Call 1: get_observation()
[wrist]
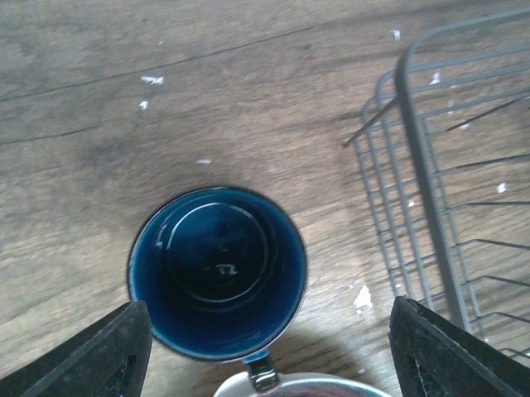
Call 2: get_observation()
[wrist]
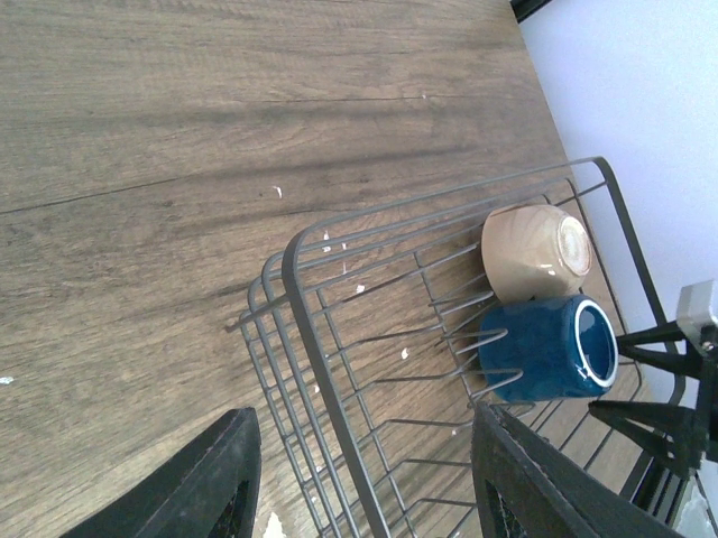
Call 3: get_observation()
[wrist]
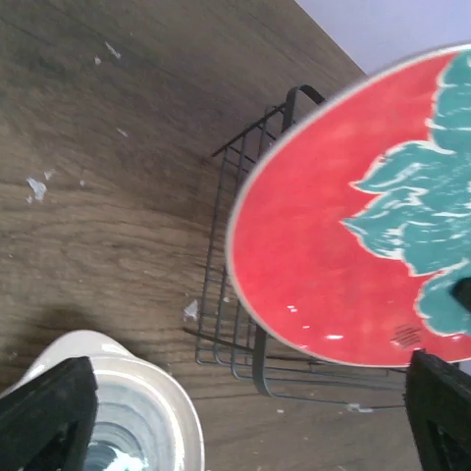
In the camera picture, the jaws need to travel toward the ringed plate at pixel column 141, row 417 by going down.
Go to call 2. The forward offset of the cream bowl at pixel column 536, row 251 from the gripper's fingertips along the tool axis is 0.298 metres.
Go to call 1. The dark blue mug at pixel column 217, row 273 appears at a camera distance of 0.239 metres.
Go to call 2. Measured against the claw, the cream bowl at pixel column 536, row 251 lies right.
